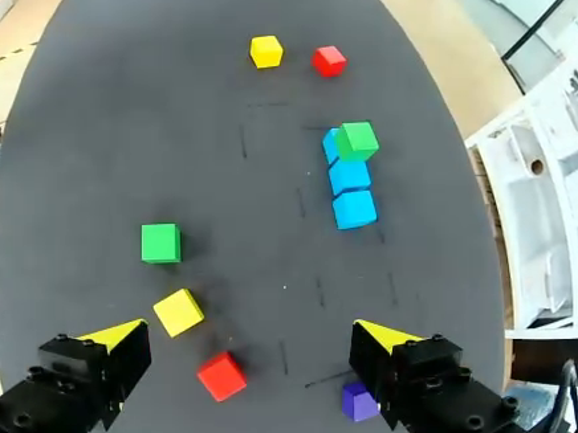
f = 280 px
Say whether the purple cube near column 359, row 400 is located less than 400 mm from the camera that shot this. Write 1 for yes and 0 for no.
1
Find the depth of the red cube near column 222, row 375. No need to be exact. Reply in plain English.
The depth of the red cube near column 222, row 375 is 194 mm.
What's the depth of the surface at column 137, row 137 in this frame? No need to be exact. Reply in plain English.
The estimated depth of the surface at column 137, row 137 from the camera is 261 mm.
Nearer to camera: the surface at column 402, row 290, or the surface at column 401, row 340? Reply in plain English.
Comparing the surface at column 402, row 290 with the surface at column 401, row 340, the nearer to the camera is the surface at column 401, row 340.
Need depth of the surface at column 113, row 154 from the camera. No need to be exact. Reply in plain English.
From the lens, the surface at column 113, row 154 is about 250 mm away.
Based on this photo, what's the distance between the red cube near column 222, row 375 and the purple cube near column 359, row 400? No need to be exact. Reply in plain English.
Between the red cube near column 222, row 375 and the purple cube near column 359, row 400, the distance is 130 mm.
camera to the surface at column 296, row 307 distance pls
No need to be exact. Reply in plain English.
From where the picture was taken, the surface at column 296, row 307 is about 253 mm away.
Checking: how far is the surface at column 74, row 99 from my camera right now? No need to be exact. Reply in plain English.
From where the picture was taken, the surface at column 74, row 99 is about 254 mm away.
